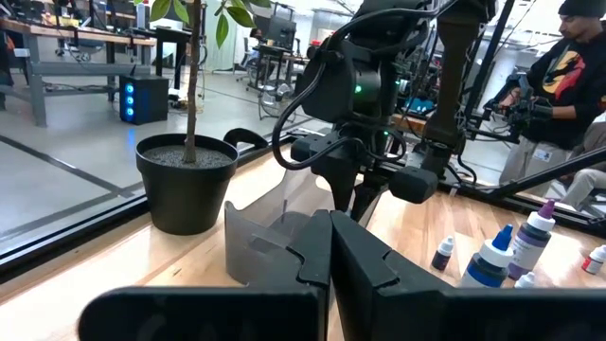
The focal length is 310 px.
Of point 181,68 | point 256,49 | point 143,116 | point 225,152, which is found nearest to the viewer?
point 225,152

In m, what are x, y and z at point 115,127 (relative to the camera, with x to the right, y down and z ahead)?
(-1.769, -0.436, 2.838)

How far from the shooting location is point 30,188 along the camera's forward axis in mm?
1739

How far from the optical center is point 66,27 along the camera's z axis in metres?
2.062

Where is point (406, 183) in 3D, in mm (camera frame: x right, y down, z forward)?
(114, 10, 345)

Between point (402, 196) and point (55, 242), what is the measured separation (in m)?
0.368

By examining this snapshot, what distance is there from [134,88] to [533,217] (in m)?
3.136

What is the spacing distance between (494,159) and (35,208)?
3.882 meters

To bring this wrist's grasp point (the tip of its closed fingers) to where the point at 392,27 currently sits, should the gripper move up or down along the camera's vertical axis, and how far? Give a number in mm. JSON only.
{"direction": "up", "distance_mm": 170}

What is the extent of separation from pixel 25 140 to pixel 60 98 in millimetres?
1318

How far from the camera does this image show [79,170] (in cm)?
200.4

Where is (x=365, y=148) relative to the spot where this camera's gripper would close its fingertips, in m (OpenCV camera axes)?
(0.058, -0.048, 0.237)

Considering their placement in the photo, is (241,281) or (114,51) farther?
(114,51)

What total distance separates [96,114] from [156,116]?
24.40 inches

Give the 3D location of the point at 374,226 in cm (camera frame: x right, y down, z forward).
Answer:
(11.2, 8.5, 49.7)

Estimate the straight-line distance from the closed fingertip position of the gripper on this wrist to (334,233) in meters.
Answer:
0.023

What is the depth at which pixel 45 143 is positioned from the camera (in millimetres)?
2277

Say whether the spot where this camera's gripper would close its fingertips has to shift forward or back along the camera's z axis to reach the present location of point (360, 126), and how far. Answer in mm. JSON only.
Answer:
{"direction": "forward", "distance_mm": 238}

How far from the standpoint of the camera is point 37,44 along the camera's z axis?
2.301 metres

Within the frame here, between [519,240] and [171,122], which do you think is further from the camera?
[171,122]

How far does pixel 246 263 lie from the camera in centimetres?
30.0

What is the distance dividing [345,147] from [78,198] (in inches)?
76.37

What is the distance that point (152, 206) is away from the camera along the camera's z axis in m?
0.366

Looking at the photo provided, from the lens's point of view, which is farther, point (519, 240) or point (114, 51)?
point (114, 51)

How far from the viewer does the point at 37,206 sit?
160.3 cm

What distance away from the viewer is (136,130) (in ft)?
9.481

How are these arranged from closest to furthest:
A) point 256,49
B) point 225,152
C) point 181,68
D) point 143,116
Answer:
1. point 225,152
2. point 143,116
3. point 181,68
4. point 256,49
